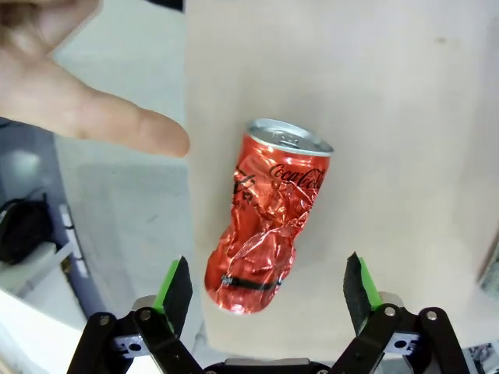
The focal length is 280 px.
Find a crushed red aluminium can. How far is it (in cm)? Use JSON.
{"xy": [283, 163], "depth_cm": 13.2}
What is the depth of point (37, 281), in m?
1.09
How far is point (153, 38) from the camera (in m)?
0.91
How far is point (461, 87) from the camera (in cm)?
14.5
